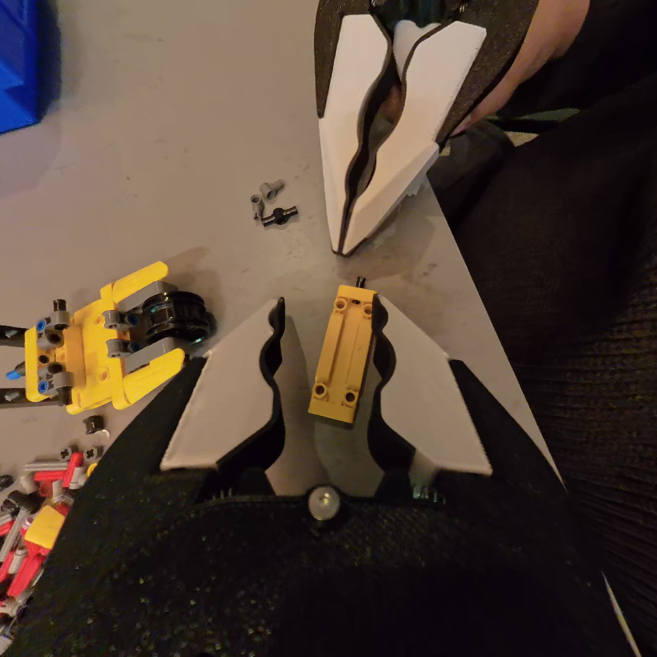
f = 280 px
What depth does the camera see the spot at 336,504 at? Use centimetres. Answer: 5.2
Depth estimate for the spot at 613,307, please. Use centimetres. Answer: 11.8
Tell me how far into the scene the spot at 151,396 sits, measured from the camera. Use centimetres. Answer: 15.5
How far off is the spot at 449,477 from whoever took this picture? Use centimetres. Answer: 6.0
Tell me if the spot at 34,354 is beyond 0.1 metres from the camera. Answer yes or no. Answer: Yes
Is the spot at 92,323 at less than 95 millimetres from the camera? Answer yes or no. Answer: No
